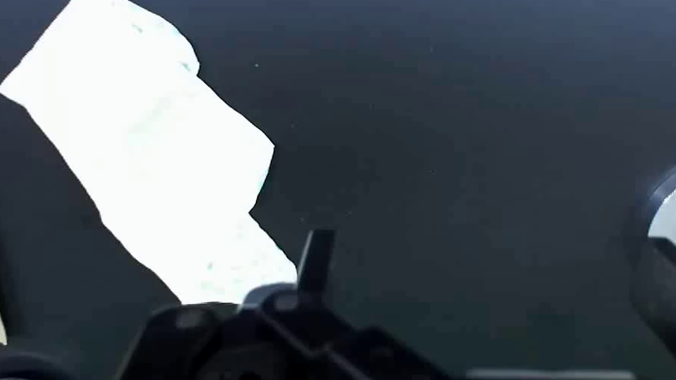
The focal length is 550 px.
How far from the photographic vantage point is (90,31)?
41.2 cm

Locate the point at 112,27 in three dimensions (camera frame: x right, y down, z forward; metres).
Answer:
(-0.163, -0.118, 0.418)

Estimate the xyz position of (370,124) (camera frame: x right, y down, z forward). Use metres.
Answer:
(0.029, -0.058, 0.490)

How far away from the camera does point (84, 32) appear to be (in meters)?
0.411

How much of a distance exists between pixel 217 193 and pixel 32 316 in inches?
8.88

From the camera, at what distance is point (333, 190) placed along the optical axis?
51.7 centimetres

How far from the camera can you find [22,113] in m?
0.467

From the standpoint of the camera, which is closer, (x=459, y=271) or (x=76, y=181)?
(x=76, y=181)

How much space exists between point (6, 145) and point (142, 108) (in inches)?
4.83

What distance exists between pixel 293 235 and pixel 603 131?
0.312 meters

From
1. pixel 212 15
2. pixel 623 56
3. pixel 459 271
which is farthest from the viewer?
pixel 459 271

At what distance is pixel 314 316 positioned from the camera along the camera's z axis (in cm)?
11.3

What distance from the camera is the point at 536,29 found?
0.459 meters

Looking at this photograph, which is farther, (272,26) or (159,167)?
(159,167)

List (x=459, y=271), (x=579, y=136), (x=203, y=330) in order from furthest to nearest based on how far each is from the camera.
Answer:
1. (x=459, y=271)
2. (x=579, y=136)
3. (x=203, y=330)

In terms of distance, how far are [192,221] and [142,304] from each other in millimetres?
112

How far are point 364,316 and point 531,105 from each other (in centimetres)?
27.6

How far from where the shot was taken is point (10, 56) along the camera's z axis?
44.5 cm

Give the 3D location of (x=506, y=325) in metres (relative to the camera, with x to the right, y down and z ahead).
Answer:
(0.191, 0.154, 0.614)

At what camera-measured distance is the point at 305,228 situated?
1.752 ft

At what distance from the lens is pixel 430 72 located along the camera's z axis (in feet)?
1.545

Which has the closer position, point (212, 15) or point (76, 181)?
point (212, 15)

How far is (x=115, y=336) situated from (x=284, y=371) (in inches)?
20.48
